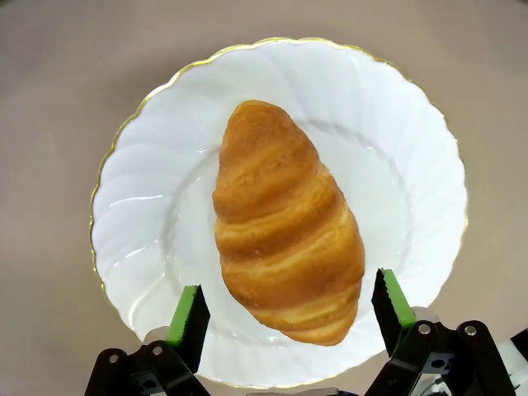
Could a parallel gripper set to 1 inch close around the bread at x=285, y=223? Format: JSON
Answer: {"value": false}
So how far is the bread at x=285, y=223 from the round white plate at x=412, y=148 in inches? Format: JSON
Answer: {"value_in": 3.4}
